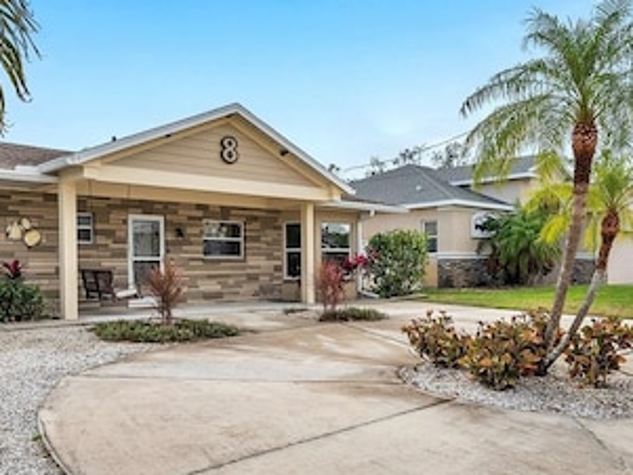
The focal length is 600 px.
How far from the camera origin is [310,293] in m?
15.7

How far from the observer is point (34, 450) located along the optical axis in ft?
13.7

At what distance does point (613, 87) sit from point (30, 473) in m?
6.40

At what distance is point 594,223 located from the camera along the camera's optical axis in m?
8.22

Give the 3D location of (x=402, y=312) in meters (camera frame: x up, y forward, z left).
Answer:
(-1.73, 13.77, -1.93)

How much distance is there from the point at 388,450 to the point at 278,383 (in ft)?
7.21

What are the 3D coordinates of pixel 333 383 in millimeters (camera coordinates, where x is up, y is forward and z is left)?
(-1566, 6342, -166)

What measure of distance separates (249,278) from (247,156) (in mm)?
3635

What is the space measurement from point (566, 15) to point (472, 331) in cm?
527

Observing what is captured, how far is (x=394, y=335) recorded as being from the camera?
9992 millimetres

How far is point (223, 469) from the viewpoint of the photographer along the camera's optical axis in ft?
12.5

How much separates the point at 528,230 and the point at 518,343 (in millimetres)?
16148

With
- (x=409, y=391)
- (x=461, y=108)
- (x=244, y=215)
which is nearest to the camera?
(x=409, y=391)

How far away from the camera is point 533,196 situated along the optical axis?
8.42 m

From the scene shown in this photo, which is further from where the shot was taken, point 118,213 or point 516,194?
point 516,194

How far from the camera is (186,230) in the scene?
14.8 meters

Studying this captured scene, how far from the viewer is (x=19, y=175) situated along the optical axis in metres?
11.2

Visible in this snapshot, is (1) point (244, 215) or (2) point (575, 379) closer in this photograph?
(2) point (575, 379)

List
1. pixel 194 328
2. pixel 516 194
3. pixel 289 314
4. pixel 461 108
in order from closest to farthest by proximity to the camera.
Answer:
pixel 461 108, pixel 194 328, pixel 289 314, pixel 516 194

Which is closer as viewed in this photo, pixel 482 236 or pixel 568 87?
pixel 568 87

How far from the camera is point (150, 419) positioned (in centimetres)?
489

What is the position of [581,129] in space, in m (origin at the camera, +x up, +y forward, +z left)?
(1.11, 6.55, -2.76)

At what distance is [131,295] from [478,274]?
13925 mm
